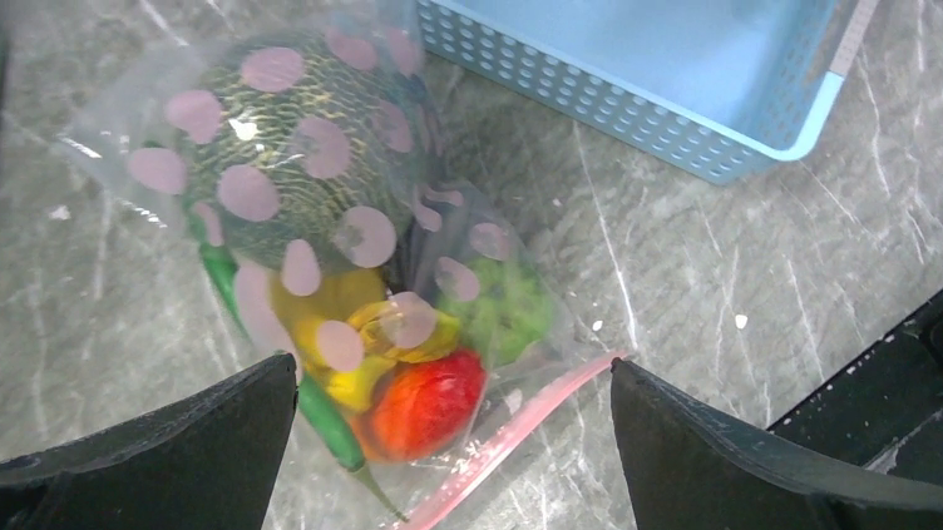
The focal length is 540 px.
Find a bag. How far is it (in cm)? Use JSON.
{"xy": [262, 138], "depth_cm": 22.3}
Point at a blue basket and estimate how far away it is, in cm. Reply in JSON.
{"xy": [702, 78], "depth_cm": 40.8}
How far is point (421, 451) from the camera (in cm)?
30.6
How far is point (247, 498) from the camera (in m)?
0.12
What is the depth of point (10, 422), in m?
0.38
